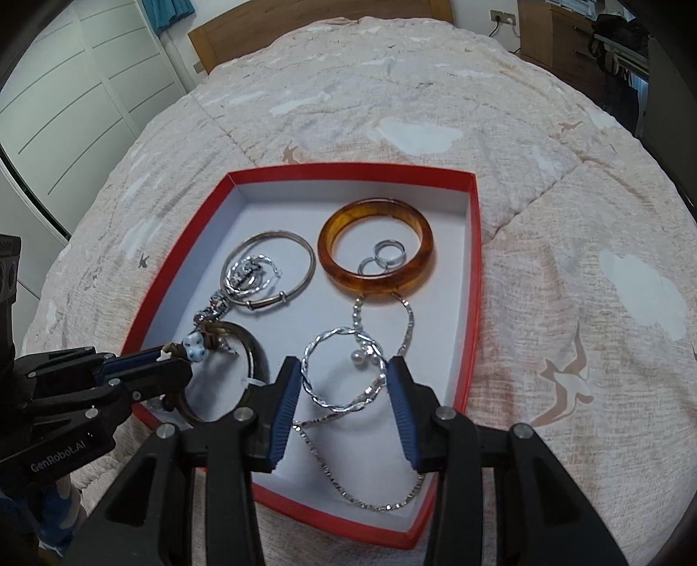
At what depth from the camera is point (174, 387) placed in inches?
4.71

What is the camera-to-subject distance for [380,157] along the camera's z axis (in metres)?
0.22

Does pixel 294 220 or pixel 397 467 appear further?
pixel 294 220

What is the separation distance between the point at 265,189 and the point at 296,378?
0.17 meters

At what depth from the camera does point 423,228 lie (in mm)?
161

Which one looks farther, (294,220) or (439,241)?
(294,220)

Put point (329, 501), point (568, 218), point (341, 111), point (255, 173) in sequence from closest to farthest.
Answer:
point (329, 501)
point (568, 218)
point (255, 173)
point (341, 111)

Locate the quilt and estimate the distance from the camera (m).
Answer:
(566,217), 0.144 m

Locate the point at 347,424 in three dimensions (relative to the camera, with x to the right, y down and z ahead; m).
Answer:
(0.001, 0.068, 0.128)

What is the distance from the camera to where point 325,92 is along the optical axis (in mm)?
383

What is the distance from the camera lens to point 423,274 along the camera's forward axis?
15.8 centimetres

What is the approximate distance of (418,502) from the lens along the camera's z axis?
98 mm

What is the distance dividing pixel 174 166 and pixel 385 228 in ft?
1.37

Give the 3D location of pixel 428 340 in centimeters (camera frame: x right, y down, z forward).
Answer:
(4.5, 2.6, 13.9)

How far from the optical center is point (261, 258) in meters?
0.19

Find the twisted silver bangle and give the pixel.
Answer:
[342, 375]

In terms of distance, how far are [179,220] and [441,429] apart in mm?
309

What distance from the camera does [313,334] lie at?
15.6 centimetres

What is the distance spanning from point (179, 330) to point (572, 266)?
0.28 m

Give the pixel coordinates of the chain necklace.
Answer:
(372, 507)
